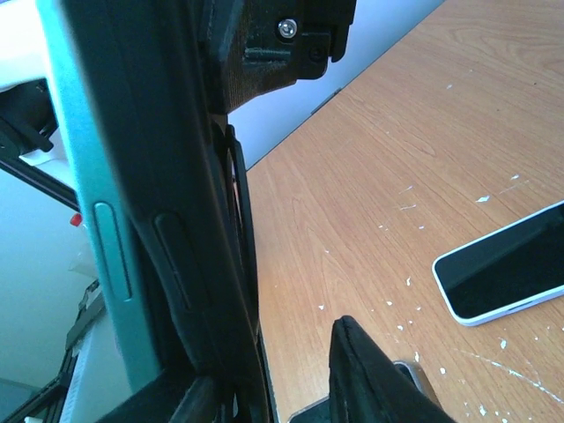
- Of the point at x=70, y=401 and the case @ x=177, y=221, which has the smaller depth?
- the case @ x=177, y=221
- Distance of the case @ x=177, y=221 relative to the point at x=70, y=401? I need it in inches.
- 34.7 inches
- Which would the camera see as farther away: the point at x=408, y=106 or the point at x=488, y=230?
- the point at x=408, y=106
